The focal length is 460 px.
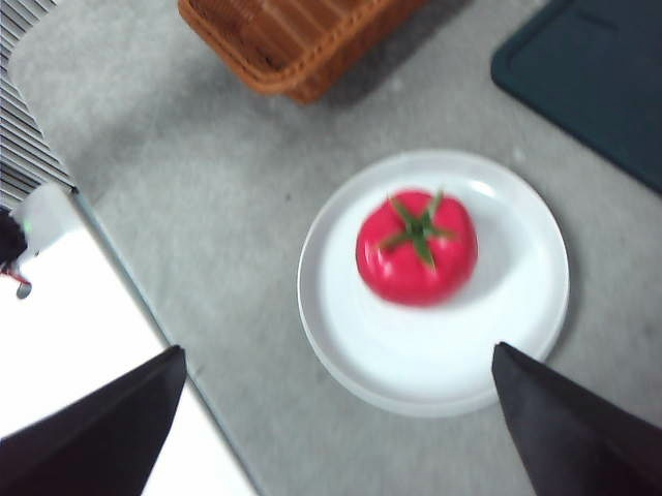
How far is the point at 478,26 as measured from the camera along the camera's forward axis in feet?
1.329

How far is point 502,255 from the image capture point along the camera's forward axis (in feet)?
1.074

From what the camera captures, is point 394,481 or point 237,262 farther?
point 237,262

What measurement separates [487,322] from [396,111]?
196 mm

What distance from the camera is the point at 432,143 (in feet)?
1.246

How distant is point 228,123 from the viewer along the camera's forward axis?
1.510 ft

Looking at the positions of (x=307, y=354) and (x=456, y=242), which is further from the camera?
(x=307, y=354)

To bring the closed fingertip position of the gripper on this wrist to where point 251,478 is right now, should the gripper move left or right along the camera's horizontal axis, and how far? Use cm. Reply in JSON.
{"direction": "left", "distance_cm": 6.3}

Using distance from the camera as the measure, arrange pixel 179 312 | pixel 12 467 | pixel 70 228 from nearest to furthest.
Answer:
1. pixel 12 467
2. pixel 179 312
3. pixel 70 228

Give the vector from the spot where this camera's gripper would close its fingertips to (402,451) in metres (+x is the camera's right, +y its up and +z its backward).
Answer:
(0.041, -0.104, -0.183)

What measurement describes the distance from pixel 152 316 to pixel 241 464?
0.513ft

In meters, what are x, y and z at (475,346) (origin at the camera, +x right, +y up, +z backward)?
(0.091, -0.067, -0.313)

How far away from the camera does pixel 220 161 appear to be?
0.446 meters

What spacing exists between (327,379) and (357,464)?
5.9 centimetres

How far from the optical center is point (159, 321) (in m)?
0.406

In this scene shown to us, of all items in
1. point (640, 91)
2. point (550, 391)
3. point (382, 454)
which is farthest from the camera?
point (640, 91)

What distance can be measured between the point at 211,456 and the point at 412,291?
195mm

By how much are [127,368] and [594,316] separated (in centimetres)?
35.9

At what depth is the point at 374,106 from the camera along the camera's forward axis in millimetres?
410

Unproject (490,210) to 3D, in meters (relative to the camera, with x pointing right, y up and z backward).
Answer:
(0.110, 0.027, -0.340)

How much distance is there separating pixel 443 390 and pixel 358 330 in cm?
7.2

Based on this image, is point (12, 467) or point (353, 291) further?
point (353, 291)

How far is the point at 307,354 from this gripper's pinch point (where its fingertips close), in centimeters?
23.4

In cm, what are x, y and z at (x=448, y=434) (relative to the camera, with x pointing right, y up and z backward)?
(7.0, -12.1, -30.1)

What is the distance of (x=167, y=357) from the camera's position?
0.370ft

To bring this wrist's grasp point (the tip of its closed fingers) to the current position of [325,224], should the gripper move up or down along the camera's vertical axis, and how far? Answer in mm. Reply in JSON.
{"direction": "up", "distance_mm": 47}

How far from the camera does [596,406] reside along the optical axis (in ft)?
0.285
